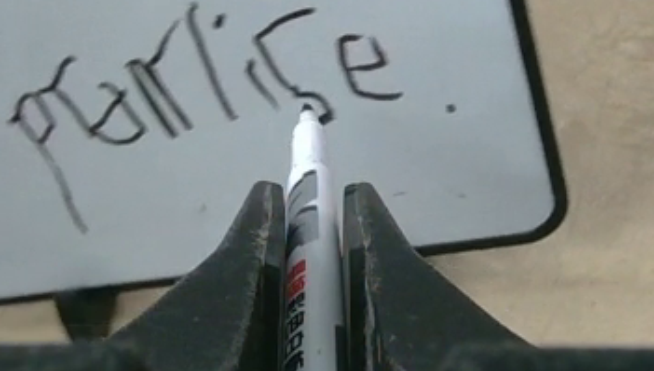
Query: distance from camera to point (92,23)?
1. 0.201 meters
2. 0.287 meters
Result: 2
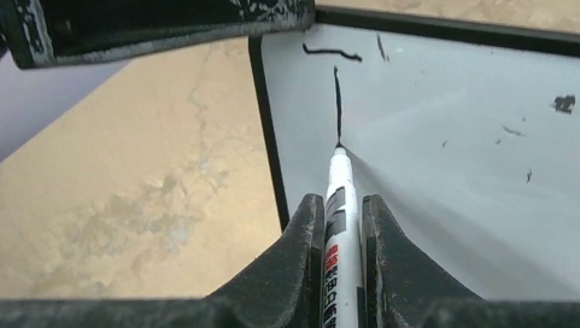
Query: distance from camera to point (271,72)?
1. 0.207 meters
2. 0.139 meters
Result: 1
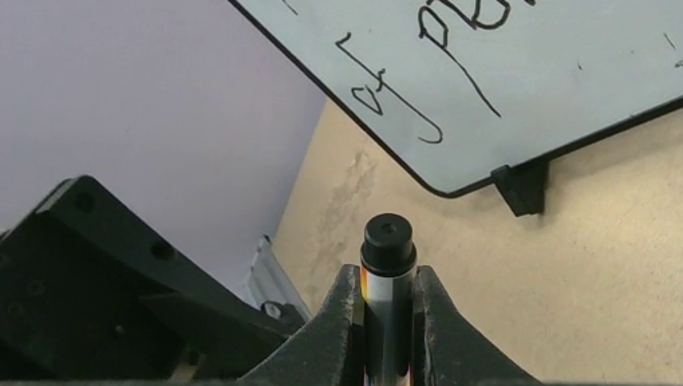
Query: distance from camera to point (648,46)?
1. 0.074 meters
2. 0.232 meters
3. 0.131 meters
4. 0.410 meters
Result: 2
